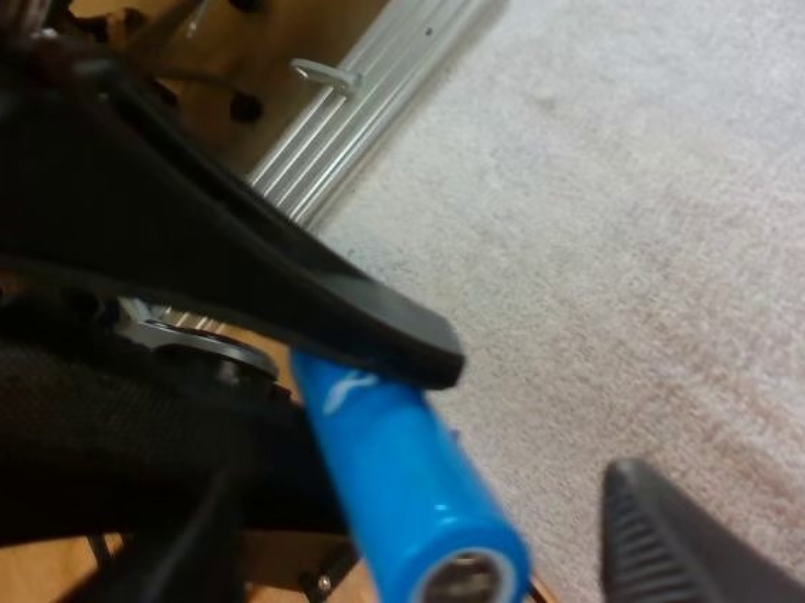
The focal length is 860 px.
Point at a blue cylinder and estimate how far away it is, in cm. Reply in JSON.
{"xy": [420, 511], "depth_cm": 9.9}
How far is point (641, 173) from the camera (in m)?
0.48
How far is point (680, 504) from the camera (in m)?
0.10
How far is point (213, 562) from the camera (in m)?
0.10
